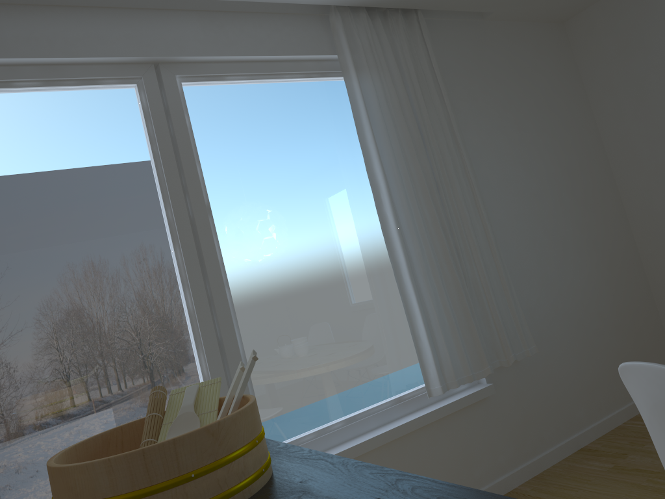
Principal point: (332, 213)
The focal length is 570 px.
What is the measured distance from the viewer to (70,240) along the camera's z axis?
2345 mm

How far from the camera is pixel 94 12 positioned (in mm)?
2527

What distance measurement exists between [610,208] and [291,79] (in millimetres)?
2446

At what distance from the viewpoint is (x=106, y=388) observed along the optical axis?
2.28 meters

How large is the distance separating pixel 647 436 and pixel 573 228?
1.29 metres

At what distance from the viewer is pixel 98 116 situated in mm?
2520

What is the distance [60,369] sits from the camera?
2.22 metres

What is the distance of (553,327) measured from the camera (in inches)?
136

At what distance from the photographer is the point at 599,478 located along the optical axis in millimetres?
2875

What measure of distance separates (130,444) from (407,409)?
1.94 m

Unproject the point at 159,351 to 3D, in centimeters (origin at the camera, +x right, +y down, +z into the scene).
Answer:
(-73, 58, 241)

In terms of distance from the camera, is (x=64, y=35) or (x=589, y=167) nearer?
(x=64, y=35)

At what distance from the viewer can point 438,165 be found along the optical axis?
3216 mm

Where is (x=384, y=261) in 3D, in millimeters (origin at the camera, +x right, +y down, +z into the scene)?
(280, 259, 3080)

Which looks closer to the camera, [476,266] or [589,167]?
[476,266]

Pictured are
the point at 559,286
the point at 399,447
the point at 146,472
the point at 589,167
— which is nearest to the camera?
the point at 146,472

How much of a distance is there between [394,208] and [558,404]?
154 centimetres

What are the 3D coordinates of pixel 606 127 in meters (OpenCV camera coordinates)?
(1.96, -0.61, 4.11)

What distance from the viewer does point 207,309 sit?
8.26 feet

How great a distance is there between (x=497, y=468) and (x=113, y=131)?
2.53 meters

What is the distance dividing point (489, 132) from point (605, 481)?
201cm

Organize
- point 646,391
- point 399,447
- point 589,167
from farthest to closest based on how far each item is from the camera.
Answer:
point 589,167
point 399,447
point 646,391

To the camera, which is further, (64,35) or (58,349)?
(64,35)
